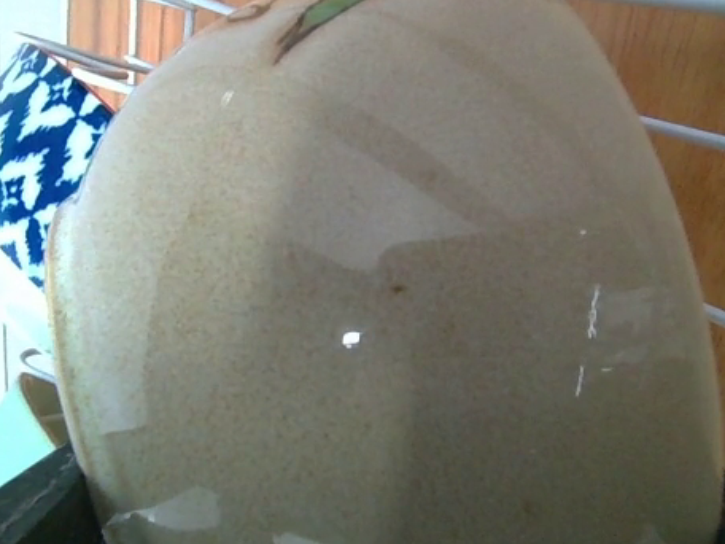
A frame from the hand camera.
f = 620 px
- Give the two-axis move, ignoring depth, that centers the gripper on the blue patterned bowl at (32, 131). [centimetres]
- left by 8.8 centimeters, then up by 2.8 centimeters
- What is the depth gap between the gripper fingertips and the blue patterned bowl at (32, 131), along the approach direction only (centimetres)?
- 7.6 centimeters
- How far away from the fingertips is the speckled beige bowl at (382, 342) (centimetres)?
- 3.7 centimeters
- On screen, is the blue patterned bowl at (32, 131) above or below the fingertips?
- above
